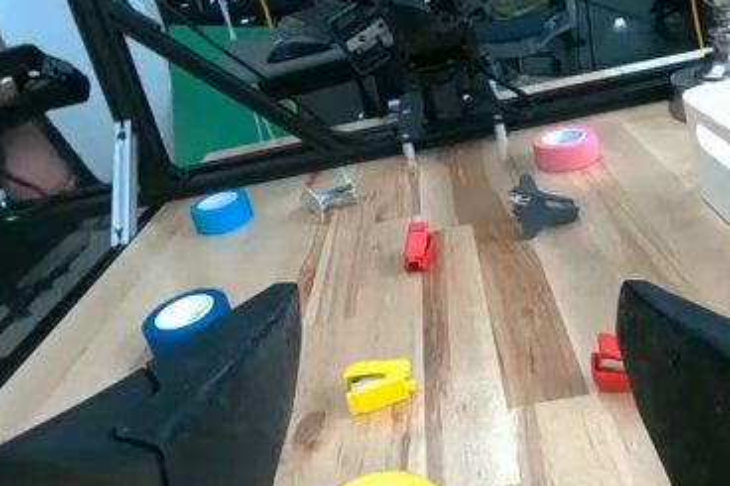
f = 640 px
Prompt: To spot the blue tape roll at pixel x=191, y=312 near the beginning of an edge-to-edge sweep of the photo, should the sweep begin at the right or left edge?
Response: Left.

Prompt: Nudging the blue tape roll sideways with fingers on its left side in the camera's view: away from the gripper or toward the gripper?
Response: Toward the gripper.

